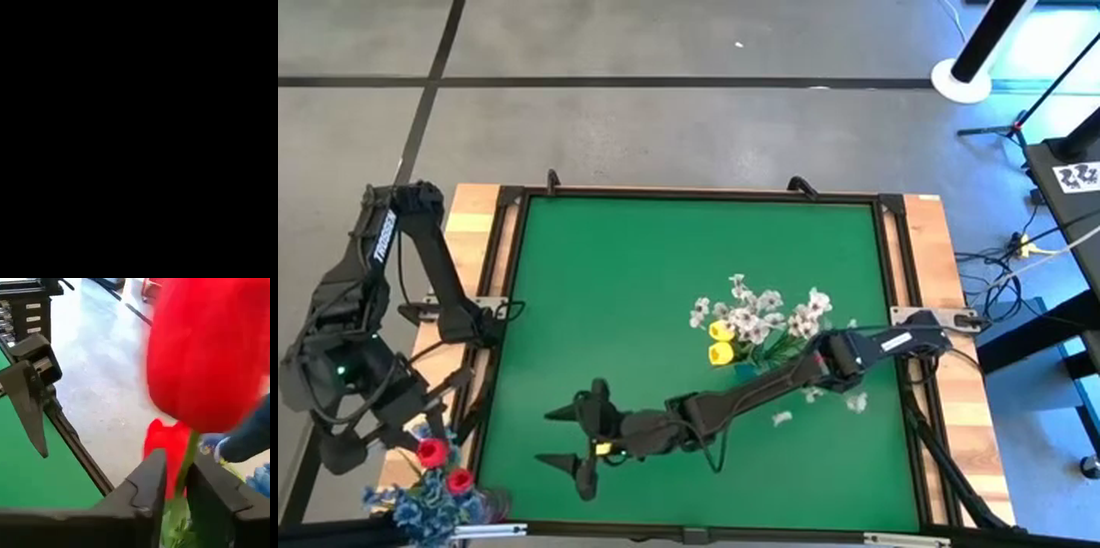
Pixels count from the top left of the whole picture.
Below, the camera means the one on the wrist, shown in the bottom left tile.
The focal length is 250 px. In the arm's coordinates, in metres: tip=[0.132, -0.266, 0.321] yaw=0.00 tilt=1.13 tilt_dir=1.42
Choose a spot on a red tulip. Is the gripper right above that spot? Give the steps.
Red tulip: pixel (221, 346)
Spot straight below the gripper: (169, 461)
Gap right in the image ≈ -0.008 m (measured parallel to the ground, though from here the point appears right of the landing spot)
Gap up in the image ≈ -0.004 m
Image right, in the arm's axes = (cos(yaw), sin(yaw)) = (cos(0.00), sin(0.00)) = (1.000, 0.000)
Image up, in the arm's axes = (-sin(yaw), cos(yaw)) = (0.000, 1.000)
Move = gap right × image right + gap up × image up = -0.008 × (1.000, 0.000) + (-0.004) × (0.000, 1.000) = (-0.008, -0.004) m
New position = tip + move = (0.132, -0.266) + (-0.008, -0.004) = (0.124, -0.270) m
Distance to move = √((-0.008)² + (-0.004)²) = 0.009 m
Lined up (within 0.02 m)? 0.009 < 0.02, so yes
